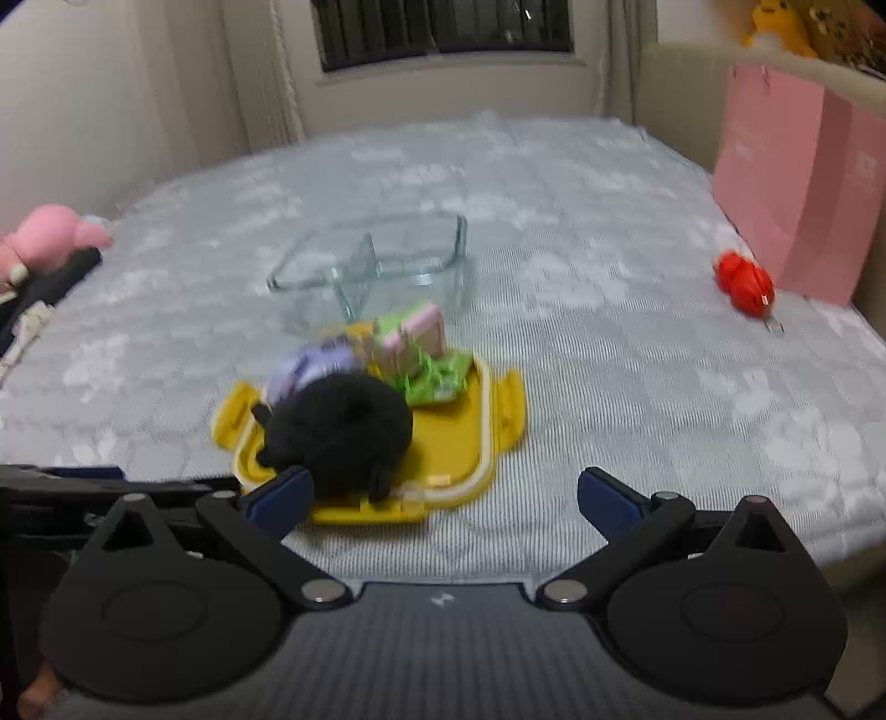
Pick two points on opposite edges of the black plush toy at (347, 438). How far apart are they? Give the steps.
Actual size ≈ 8.0 cm
Edge pixels: (276, 405), (401, 463)
Size in the image = √((401 - 276)² + (463 - 405)²) = 138 px
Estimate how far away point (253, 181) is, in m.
0.945
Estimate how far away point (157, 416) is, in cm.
32.6
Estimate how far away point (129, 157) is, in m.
1.141
